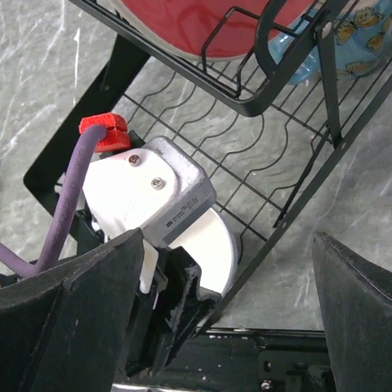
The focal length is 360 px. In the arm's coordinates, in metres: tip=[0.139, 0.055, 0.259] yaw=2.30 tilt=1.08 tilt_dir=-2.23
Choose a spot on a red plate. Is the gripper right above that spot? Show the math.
Red plate: pixel (213, 25)
Going straight down, the gripper lands at: (310, 250)
Offset right in the image: about -0.005 m
Offset up in the image: about 0.097 m
Image right, in the arm's axes = (cos(yaw), sin(yaw)) = (cos(2.30), sin(2.30)) = (-0.666, 0.746)
Image up, in the arm's axes = (-sin(yaw), cos(yaw)) = (-0.746, -0.666)
Move = offset right * image right + offset up * image up = -0.005 * (-0.666, 0.746) + 0.097 * (-0.746, -0.666) = (-0.069, -0.068) m
Goal = tip + move = (0.139, 0.055) + (-0.069, -0.068) = (0.070, -0.013) m
Length of the move = sqrt((-0.069)^2 + (-0.068)^2) = 0.097 m
Lined up (within 0.02 m)? 0.097 >= 0.02, so no
